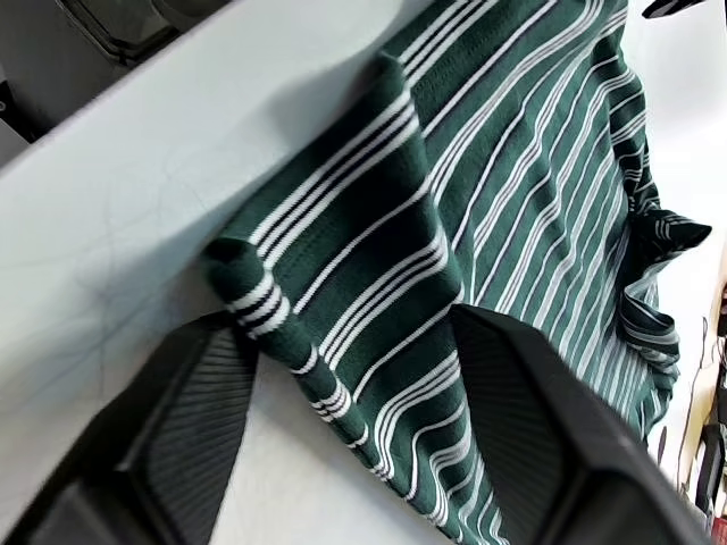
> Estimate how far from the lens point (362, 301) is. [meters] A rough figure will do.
0.10m
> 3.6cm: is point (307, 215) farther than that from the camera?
yes
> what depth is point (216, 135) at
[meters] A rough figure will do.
0.08m
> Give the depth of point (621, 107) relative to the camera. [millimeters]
213mm
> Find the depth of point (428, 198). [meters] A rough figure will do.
0.10m
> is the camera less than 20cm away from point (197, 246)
yes
